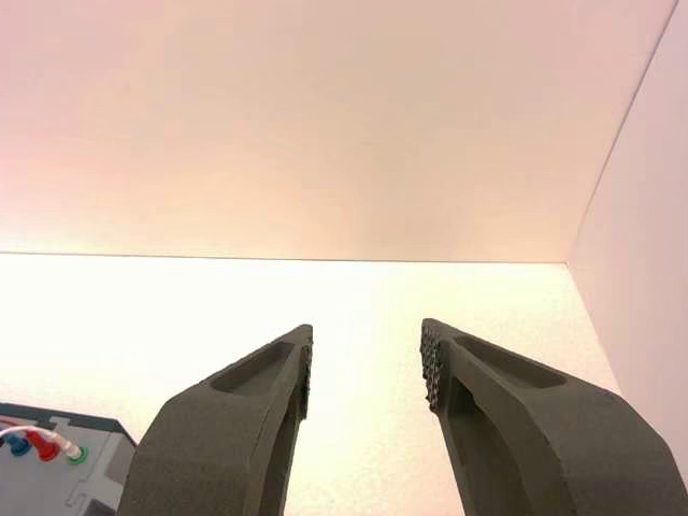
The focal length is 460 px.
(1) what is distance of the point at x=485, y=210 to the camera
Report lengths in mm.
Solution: 539 mm
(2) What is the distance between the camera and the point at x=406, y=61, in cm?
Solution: 43.1 cm
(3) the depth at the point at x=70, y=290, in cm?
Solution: 56.6 cm
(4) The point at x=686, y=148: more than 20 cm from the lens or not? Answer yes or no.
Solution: yes
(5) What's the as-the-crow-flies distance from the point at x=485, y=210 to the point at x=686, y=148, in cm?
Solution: 20.0 cm
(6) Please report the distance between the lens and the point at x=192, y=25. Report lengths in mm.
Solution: 416 mm
